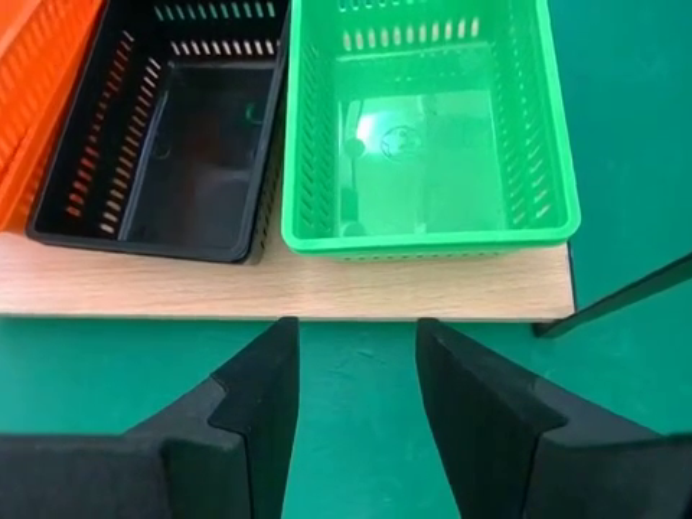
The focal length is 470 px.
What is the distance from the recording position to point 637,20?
32.2 centimetres

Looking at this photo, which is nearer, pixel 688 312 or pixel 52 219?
pixel 52 219

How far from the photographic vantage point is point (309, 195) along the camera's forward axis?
212 mm

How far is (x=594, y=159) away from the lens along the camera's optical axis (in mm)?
295

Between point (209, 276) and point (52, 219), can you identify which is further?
point (209, 276)

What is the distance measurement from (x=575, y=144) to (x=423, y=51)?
4.43 inches

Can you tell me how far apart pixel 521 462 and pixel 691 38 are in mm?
360

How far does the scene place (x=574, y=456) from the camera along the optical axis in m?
0.052

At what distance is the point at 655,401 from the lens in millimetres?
249

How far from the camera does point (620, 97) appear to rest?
1.003ft

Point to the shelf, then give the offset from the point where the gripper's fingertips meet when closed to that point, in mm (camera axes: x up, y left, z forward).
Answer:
(227, 289), offset (4, 69, 145)

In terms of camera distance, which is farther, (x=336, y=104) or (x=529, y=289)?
(x=336, y=104)

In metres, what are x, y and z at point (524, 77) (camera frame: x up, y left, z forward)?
(0.085, -0.083, 0.223)

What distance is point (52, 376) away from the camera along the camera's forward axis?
297 mm

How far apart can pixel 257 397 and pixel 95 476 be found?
0.113 ft

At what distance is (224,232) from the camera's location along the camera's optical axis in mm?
261

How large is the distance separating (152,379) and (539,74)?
271mm

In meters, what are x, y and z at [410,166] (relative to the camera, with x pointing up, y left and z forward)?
(0.050, -0.034, 0.254)
